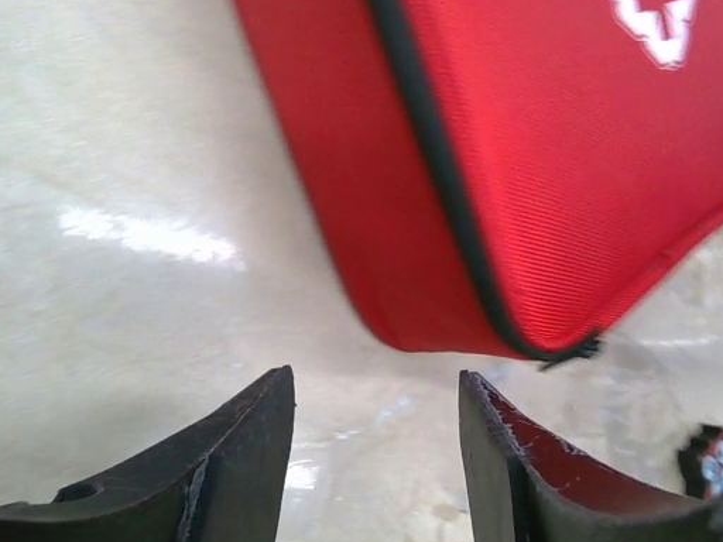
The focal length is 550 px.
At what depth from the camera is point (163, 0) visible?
0.721ft

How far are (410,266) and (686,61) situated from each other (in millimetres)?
156

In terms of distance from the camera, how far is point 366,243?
0.21 meters

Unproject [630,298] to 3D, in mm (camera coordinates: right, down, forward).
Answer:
(110, 11, 217)

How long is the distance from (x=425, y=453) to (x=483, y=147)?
0.17 meters

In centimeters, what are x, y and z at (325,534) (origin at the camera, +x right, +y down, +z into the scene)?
(-1.6, 11.5, 23.7)

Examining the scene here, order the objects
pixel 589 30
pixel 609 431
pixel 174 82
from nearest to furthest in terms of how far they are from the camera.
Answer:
1. pixel 589 30
2. pixel 174 82
3. pixel 609 431

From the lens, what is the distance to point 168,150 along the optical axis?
0.710ft

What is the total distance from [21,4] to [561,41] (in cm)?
18.0

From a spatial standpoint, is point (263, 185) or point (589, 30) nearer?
point (589, 30)

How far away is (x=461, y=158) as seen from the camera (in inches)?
6.25

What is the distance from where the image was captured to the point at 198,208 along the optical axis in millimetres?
220

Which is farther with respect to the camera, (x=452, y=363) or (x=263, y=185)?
(x=452, y=363)

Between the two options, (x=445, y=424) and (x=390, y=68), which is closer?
(x=390, y=68)

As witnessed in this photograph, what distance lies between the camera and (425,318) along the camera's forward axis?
0.684 ft

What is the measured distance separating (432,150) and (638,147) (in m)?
0.10

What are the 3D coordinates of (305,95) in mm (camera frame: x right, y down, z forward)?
(-20, -65, 208)

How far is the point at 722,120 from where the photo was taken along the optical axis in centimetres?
25.3

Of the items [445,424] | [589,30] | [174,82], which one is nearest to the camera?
[589,30]

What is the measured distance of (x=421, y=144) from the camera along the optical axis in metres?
0.16

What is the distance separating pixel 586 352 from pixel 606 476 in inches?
5.27

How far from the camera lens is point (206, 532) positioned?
0.269 ft
